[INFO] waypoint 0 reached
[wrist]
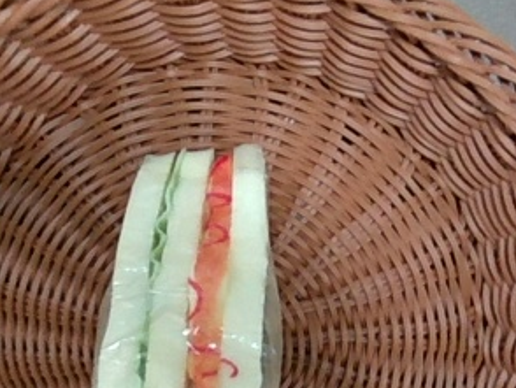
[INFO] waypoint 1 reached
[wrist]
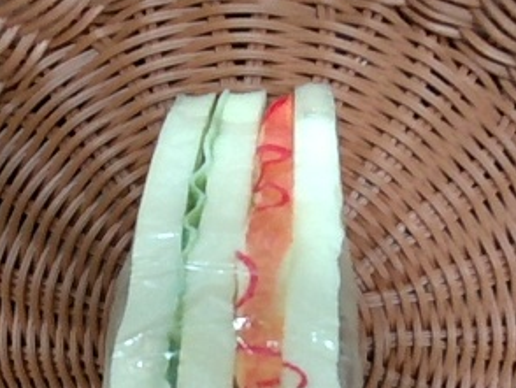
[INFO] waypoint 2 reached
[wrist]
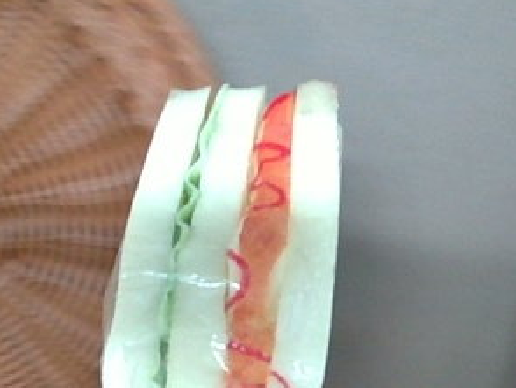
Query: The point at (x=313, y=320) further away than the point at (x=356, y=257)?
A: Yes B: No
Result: B: No
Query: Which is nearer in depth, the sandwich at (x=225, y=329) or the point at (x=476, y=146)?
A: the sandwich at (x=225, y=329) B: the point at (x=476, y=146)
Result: A: the sandwich at (x=225, y=329)
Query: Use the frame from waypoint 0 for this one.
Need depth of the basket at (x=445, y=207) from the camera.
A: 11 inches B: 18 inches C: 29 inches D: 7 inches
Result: A: 11 inches
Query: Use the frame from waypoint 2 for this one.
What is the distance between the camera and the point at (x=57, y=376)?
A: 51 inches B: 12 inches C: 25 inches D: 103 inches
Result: B: 12 inches
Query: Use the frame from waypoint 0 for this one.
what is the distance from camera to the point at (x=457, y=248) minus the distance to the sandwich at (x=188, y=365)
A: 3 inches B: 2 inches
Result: A: 3 inches
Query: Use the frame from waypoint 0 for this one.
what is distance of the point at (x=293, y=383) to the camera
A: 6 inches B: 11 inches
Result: B: 11 inches
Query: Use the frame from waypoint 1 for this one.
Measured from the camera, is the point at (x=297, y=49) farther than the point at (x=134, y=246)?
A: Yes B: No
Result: A: Yes
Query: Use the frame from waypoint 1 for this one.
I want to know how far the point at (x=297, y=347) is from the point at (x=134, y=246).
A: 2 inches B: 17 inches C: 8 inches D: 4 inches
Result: A: 2 inches
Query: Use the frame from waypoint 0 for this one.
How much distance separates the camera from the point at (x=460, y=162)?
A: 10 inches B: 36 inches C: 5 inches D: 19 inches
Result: A: 10 inches
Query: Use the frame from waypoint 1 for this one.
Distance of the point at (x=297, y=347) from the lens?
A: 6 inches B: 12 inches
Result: A: 6 inches
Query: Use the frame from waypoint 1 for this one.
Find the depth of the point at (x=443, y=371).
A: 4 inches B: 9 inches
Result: B: 9 inches
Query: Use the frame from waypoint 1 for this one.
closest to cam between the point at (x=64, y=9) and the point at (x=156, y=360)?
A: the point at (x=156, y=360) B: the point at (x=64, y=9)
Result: A: the point at (x=156, y=360)
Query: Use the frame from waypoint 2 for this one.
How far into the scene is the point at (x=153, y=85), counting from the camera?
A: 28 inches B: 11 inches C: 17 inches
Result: B: 11 inches
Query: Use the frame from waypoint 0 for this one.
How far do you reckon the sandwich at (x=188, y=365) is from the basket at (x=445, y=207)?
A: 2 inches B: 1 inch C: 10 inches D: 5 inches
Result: D: 5 inches
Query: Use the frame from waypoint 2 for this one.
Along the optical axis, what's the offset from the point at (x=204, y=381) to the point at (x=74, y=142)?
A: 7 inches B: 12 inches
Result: A: 7 inches
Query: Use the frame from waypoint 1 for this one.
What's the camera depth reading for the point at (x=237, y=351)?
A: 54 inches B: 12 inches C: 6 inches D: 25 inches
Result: C: 6 inches
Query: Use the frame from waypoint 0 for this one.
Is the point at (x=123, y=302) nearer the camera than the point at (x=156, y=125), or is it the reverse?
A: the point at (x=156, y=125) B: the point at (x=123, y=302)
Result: B: the point at (x=123, y=302)
